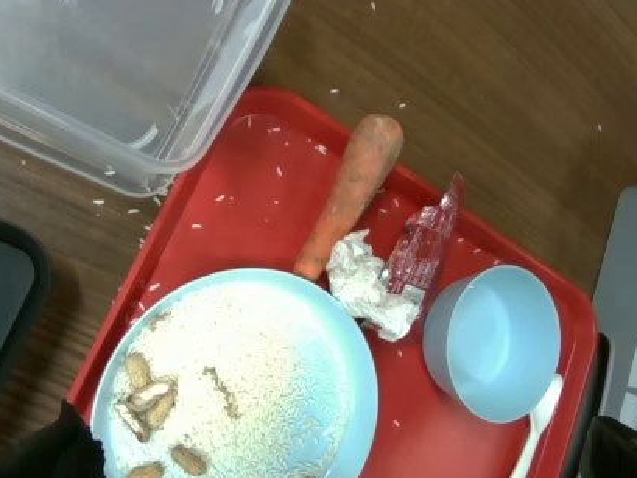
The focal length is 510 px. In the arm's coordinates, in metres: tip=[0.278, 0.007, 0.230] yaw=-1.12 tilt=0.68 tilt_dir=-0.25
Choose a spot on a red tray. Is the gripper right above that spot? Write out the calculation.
Red tray: at (443, 456)
Where the gripper would land: (161, 334)
Gap right in the picture ≈ 0.220 m
Gap up in the picture ≈ -0.108 m
Picture right, in the arm's axes = (cos(yaw), sin(yaw)) = (cos(-1.12), sin(-1.12)) = (0.436, -0.900)
Picture up, in the arm's axes = (-sin(yaw), cos(yaw)) = (0.900, 0.436)
Move = gap right × picture right + gap up × picture up = 0.220 × (0.436, -0.900) + (-0.108) × (0.900, 0.436) = (-0.001, -0.245) m
Goal = tip + move = (0.278, 0.007) + (-0.001, -0.245) = (0.277, -0.238) m
Distance to move = √((-0.001)² + (-0.245)²) = 0.245 m
Lined up (within 0.02 m)? 0.245 ≥ 0.02, so no
